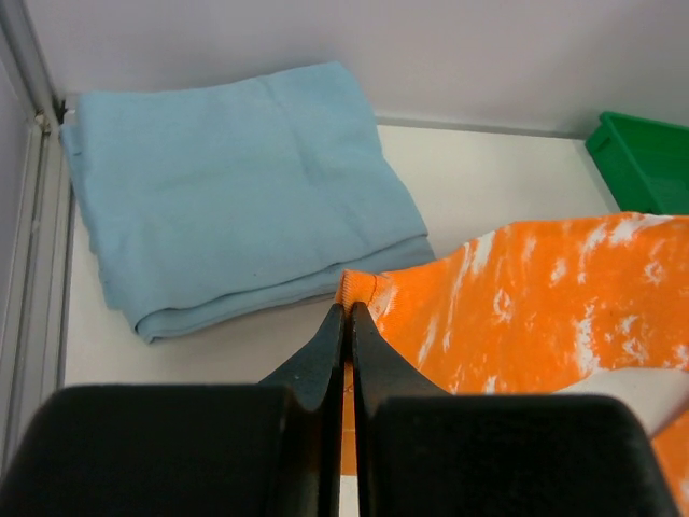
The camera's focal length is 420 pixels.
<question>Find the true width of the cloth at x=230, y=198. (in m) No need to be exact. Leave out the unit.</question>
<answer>0.33</answer>
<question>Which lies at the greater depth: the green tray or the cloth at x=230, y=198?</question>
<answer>green tray</answer>
